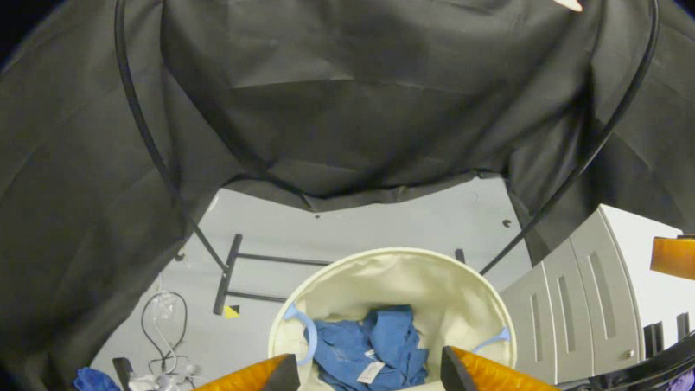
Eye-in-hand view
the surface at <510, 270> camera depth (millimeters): 933
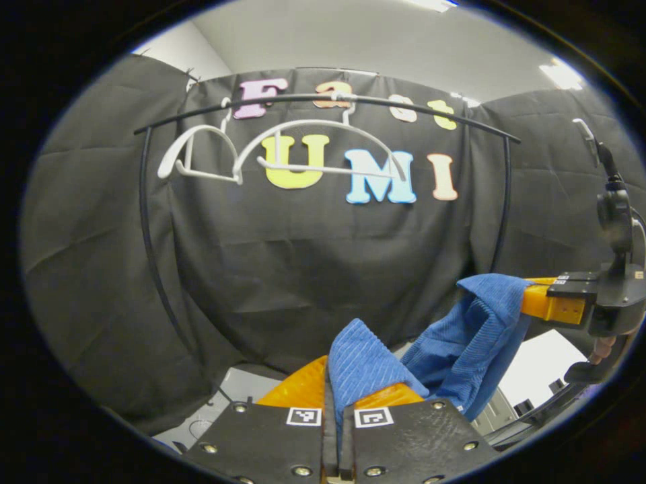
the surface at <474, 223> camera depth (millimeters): 921
